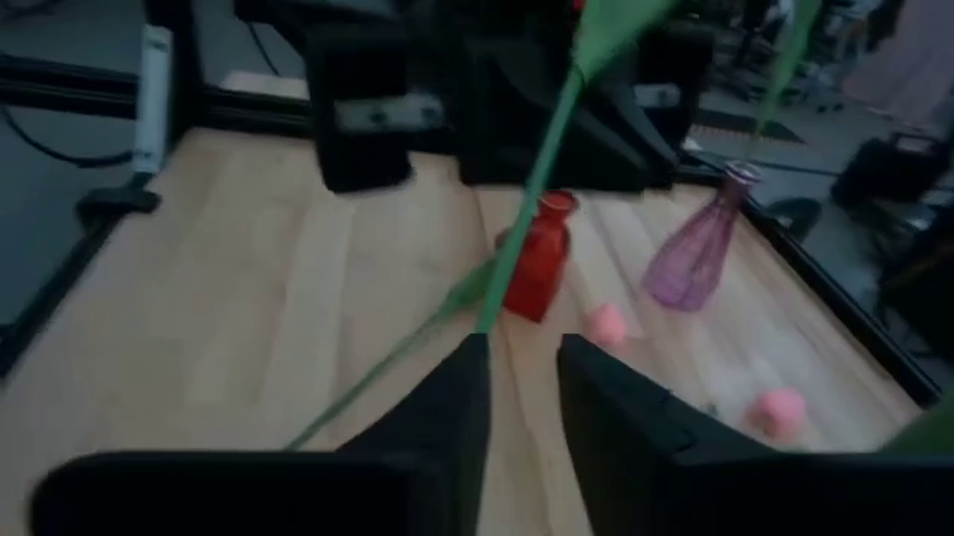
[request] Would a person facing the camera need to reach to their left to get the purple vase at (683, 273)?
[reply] Yes.
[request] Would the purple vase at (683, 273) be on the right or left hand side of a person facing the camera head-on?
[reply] Left.
